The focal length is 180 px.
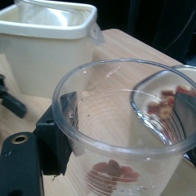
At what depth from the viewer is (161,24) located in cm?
142.9

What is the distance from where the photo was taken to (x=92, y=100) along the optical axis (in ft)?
0.407

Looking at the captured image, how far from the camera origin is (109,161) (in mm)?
64

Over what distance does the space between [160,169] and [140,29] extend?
165.8 cm

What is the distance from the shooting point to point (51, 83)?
0.343m

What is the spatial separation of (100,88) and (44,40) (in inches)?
7.84

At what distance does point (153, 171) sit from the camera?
0.066 metres

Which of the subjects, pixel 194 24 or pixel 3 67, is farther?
pixel 194 24

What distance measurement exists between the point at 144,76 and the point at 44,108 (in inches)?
10.55

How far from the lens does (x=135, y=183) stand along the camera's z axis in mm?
71

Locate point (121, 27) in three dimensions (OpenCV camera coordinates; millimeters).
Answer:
(206, -620, 1544)

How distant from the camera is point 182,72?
0.764 feet

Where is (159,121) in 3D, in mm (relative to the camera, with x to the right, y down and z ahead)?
(43, 16, 122)

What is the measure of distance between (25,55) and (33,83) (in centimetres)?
6.0

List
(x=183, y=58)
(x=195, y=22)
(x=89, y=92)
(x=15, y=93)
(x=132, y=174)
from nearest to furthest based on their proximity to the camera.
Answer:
(x=132, y=174) → (x=89, y=92) → (x=15, y=93) → (x=195, y=22) → (x=183, y=58)

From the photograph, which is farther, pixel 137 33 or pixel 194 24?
pixel 137 33

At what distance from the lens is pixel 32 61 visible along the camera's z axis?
31.5 centimetres
